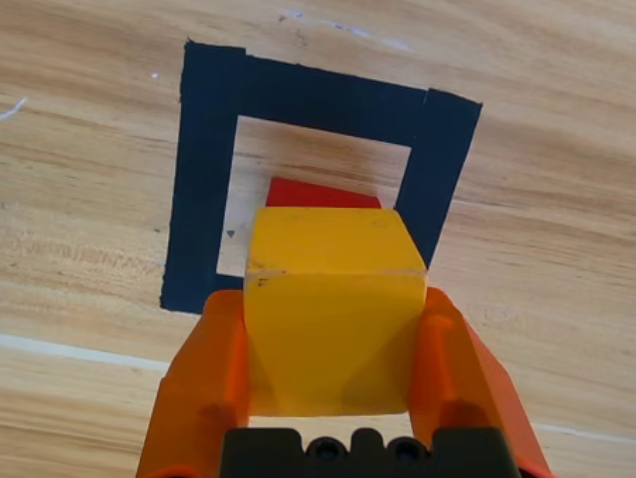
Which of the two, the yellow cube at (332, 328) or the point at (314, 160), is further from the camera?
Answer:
point at (314, 160)
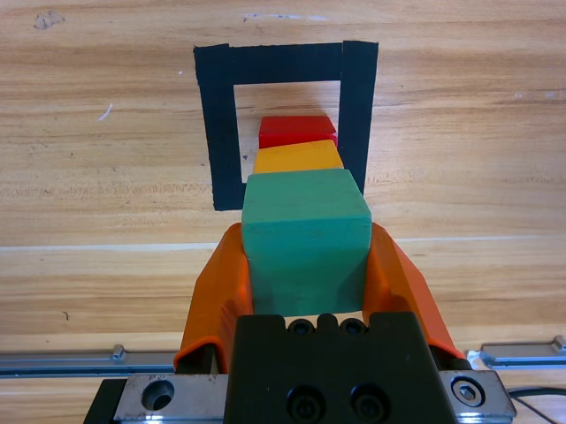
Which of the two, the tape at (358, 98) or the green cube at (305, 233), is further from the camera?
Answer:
tape
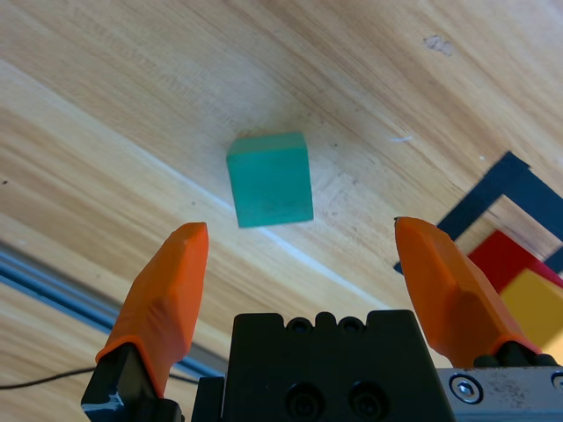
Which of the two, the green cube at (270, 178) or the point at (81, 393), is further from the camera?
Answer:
point at (81, 393)
